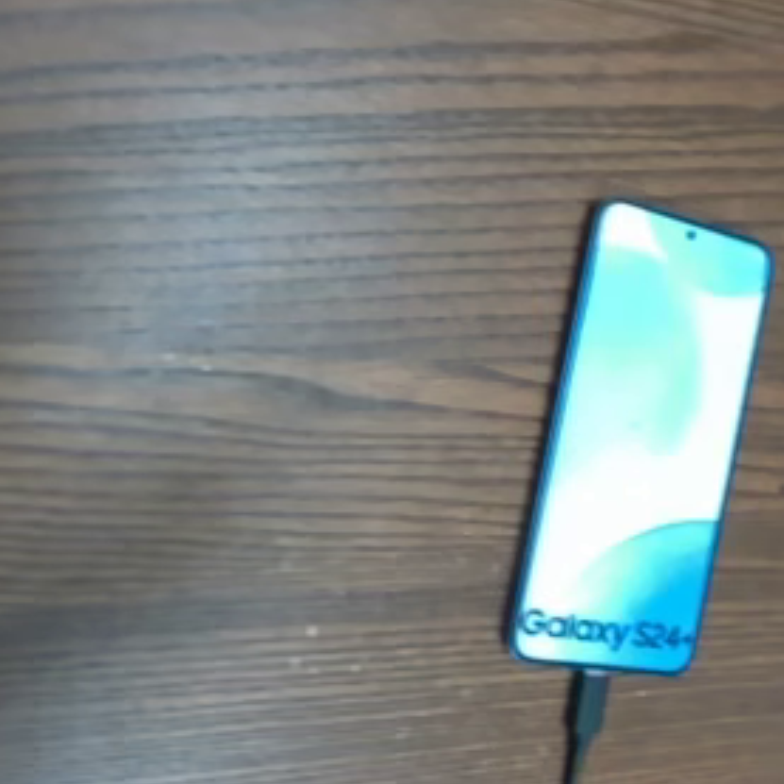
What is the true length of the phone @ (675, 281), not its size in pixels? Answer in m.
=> 0.16 m
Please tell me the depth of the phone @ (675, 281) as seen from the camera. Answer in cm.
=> 31 cm
